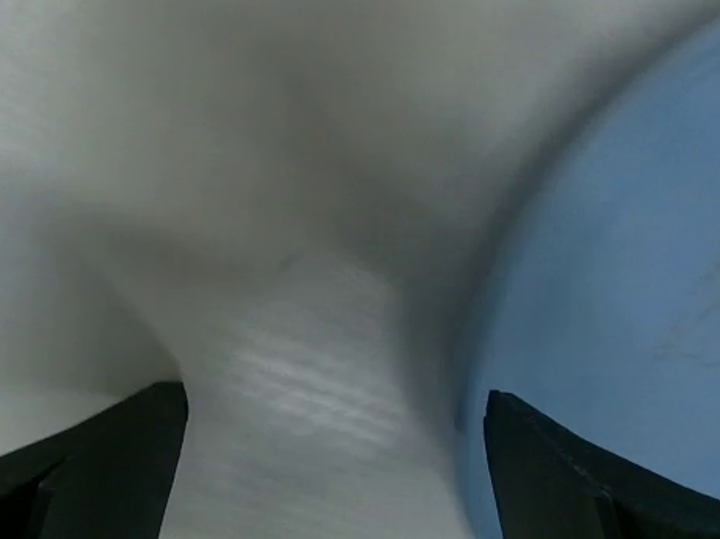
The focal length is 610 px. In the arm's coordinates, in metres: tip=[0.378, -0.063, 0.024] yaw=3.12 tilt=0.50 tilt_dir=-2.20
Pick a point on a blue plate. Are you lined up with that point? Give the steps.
Blue plate: at (681, 297)
Where the gripper would land: (319, 378)
Offset right in the image ≈ 0.108 m
Offset up in the image ≈ 0.011 m
Image right, in the arm's axes = (cos(yaw), sin(yaw)) = (cos(3.12), sin(3.12)) = (-1.000, 0.022)
Image up, in the arm's axes = (-sin(yaw), cos(yaw)) = (-0.022, -1.000)
Move = offset right × image right + offset up × image up = 0.108 × (-1.000, 0.022) + 0.011 × (-0.022, -1.000) = (-0.108, -0.009) m
Goal = tip + move = (0.378, -0.063) + (-0.108, -0.009) = (0.270, -0.072) m
Distance to move = √((-0.108)² + (-0.009)²) = 0.108 m
Lined up (within 0.02 m)? 0.108 ≥ 0.02, so no
